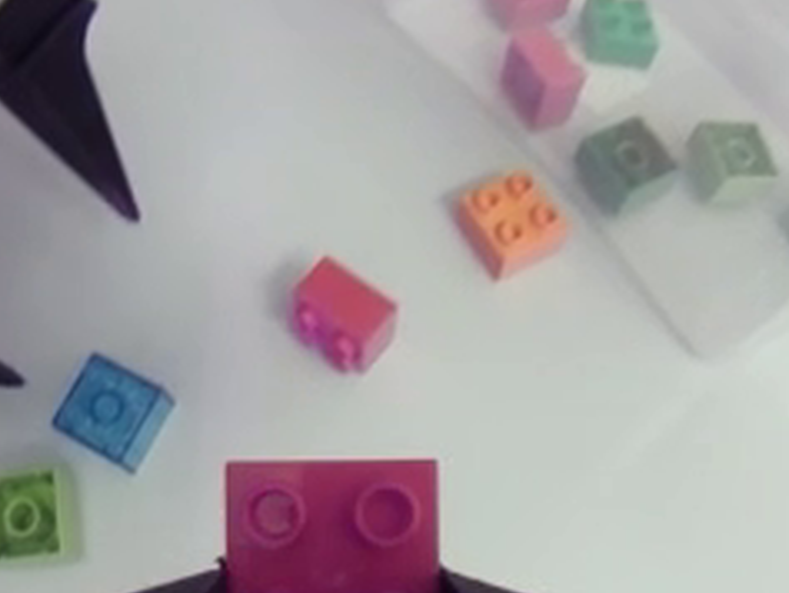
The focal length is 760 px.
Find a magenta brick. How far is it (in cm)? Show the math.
Pixel: (331, 564)
Edges: (224, 564), (437, 564)
Span in the image = 437 - 224 = 213 px
Real span ≈ 2.9 cm
Depth = focal length × real span / span in the image = 760 × 2.9 / 213 = 10.3 cm
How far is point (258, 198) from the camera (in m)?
0.303
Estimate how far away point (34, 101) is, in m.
0.194
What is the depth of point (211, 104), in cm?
32.0
